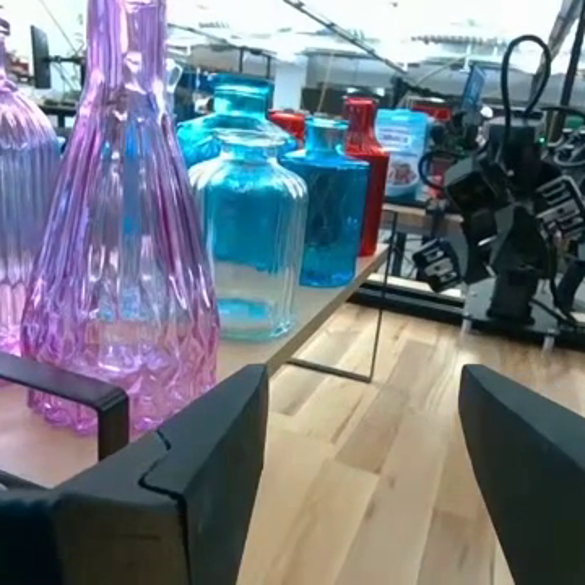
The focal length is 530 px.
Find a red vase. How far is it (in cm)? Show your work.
Location: (361, 138)
Edges: (359, 97), (378, 238)
Size in the image = sqrt((378 - 359)^2 + (238 - 97)^2) = 142 px
Actual size ≈ 11.7 cm
Distance = focal length * actual size / size in the image = 530 * 11.7 / 142 = 43.7 cm
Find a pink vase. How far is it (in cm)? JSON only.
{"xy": [119, 314], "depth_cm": 16.9}
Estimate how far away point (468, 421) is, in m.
0.100
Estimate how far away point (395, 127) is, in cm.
189.2
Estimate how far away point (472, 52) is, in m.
4.116
